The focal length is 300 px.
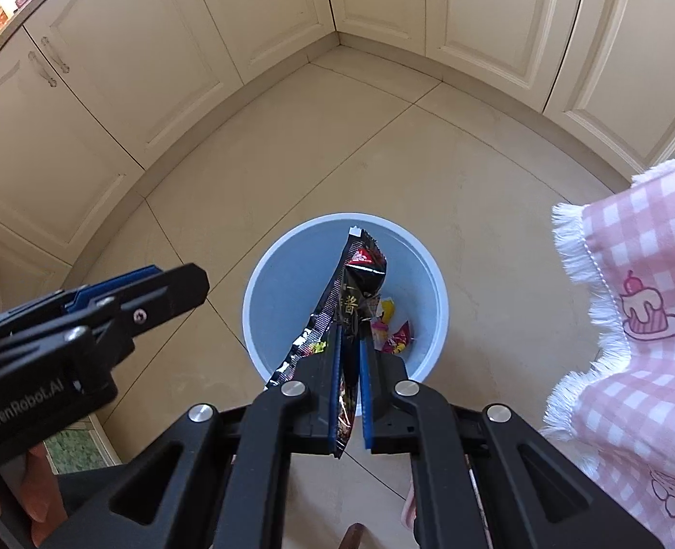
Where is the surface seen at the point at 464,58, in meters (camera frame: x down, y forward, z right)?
(-0.616, 0.626, 0.359)

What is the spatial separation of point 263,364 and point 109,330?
27.4 centimetres

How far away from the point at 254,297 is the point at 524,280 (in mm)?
542

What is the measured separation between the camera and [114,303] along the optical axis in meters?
0.074

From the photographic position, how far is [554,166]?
2.042 ft

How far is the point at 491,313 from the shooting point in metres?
0.548

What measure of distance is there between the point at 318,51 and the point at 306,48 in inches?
2.72

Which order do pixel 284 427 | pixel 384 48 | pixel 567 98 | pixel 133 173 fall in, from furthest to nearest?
pixel 384 48
pixel 133 173
pixel 567 98
pixel 284 427

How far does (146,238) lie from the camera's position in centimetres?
77.0

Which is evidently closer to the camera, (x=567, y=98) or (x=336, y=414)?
(x=336, y=414)

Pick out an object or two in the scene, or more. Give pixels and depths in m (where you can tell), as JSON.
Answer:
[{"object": "blue bin", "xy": [270, 296], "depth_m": 0.394}, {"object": "black snack wrapper", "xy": [359, 272], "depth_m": 0.118}, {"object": "pink checked cloth", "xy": [660, 296]}]

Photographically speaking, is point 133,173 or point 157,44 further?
point 133,173

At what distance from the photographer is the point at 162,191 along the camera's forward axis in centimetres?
82.2

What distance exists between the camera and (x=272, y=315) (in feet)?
1.326

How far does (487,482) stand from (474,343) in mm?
543

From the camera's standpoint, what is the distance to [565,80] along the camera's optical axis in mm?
439

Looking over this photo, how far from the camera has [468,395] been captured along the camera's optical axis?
0.507 metres

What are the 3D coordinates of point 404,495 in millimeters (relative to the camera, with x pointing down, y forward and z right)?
(442, 460, 126)
